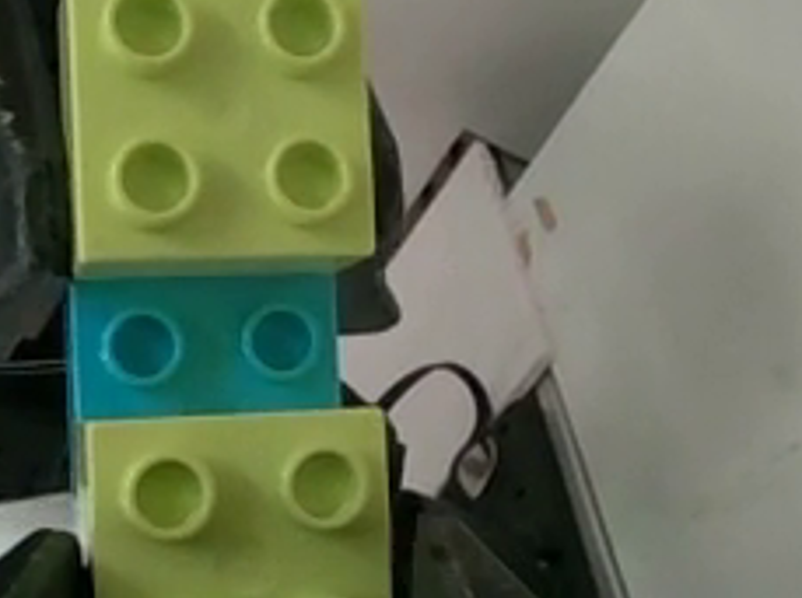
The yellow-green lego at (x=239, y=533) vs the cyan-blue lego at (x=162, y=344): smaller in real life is the cyan-blue lego.
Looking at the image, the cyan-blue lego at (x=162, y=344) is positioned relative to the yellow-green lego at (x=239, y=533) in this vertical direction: up.
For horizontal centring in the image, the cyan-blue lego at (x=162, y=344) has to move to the right.
